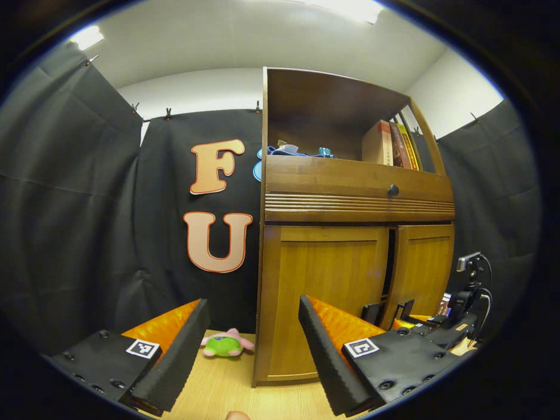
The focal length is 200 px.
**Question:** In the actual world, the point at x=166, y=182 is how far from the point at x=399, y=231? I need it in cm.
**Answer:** 100.3 cm

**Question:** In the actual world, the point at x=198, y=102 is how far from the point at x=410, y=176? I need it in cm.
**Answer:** 144.8 cm

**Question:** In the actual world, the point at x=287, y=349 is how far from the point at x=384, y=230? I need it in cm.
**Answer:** 36.4 cm

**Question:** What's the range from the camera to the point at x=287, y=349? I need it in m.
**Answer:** 0.316 m

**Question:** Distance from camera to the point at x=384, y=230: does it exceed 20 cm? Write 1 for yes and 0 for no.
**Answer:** 1

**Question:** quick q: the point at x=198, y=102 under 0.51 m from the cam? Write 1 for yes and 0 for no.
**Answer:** 0

